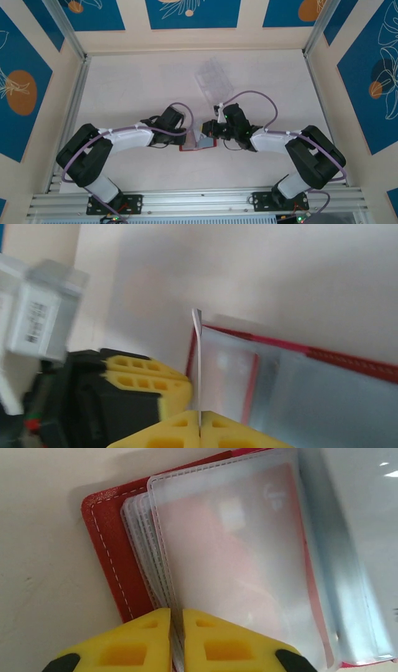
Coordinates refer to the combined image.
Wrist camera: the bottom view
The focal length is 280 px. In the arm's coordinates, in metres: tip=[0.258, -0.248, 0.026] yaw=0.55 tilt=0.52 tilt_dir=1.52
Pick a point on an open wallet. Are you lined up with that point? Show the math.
Open wallet: at (107, 556)
Going straight down, the gripper lands at: (167, 611)
Error right in the picture: about -0.022 m
Error up in the picture: about 0.023 m
Picture right, in the arm's axes = (cos(yaw), sin(yaw)) = (cos(0.55), sin(0.55)) = (0.853, 0.523)
Picture up, in the arm's axes = (-sin(yaw), cos(yaw)) = (-0.523, 0.853)
Move = error right * picture right + error up * picture up = -0.022 * (0.853, 0.523) + 0.023 * (-0.523, 0.853) = (-0.031, 0.008) m
Goal = tip + move = (0.258, -0.248) + (-0.031, 0.008) = (0.227, -0.240) m
Distance to move = sqrt((-0.031)^2 + 0.008^2) = 0.032 m
Lined up (within 0.02 m)? 0.032 >= 0.02, so no
